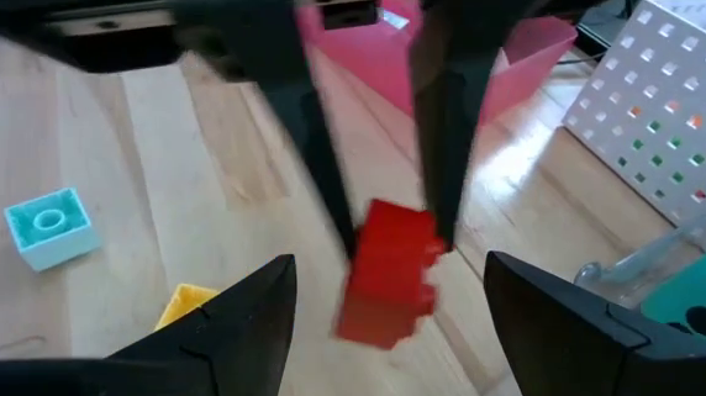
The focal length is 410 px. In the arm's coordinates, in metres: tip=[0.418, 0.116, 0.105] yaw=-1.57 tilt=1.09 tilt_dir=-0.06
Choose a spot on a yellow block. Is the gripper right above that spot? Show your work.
Yellow block: pixel (189, 296)
Spot straight below the gripper: (400, 277)
Error right in the image ≈ -0.085 m
Error up in the image ≈ 0.040 m (measured parallel to the ground, though from here the point appears below the landing spot)
Image right, in the arm's axes = (cos(yaw), sin(yaw)) = (cos(-1.57), sin(-1.57)) = (0.001, -1.000)
Image up, in the arm's axes = (-sin(yaw), cos(yaw)) = (1.000, 0.001)
Move = error right · image right + error up · image up = -0.085 · (0.001, -1.000) + 0.040 · (1.000, 0.001) = (0.040, 0.085) m
Goal = tip + move = (0.418, 0.116) + (0.040, 0.085) = (0.458, 0.201) m
Distance to move = √(0.040² + 0.085²) = 0.094 m
Lined up (within 0.02 m)? 0.094 ≥ 0.02, so no
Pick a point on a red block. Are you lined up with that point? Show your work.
Red block: pixel (390, 296)
Spot straight below the gripper: (400, 277)
Error right in the image ≈ -0.004 m
Error up in the image ≈ -0.008 m
Image right, in the arm's axes = (cos(yaw), sin(yaw)) = (cos(-1.57), sin(-1.57)) = (0.001, -1.000)
Image up, in the arm's axes = (-sin(yaw), cos(yaw)) = (1.000, 0.001)
Move = error right · image right + error up · image up = -0.004 · (0.001, -1.000) + (-0.008) · (1.000, 0.001) = (-0.008, 0.004) m
Goal = tip + move = (0.418, 0.116) + (-0.008, 0.004) = (0.410, 0.120) m
Distance to move = √((-0.008)² + 0.004²) = 0.009 m
Lined up (within 0.02 m)? 0.009 < 0.02, so yes
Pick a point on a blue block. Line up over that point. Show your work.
Blue block: pixel (49, 226)
Spot straight below the gripper: (400, 277)
Error right in the image ≈ -0.168 m
Error up in the image ≈ 0.077 m
Image right, in the arm's axes = (cos(yaw), sin(yaw)) = (cos(-1.57), sin(-1.57)) = (0.001, -1.000)
Image up, in the arm's axes = (-sin(yaw), cos(yaw)) = (1.000, 0.001)
Move = error right · image right + error up · image up = -0.168 · (0.001, -1.000) + 0.077 · (1.000, 0.001) = (0.077, 0.168) m
Goal = tip + move = (0.418, 0.116) + (0.077, 0.168) = (0.495, 0.284) m
Distance to move = √(0.077² + 0.168²) = 0.185 m
Lined up to begin with (within 0.02 m)? 0.185 ≥ 0.02, so no
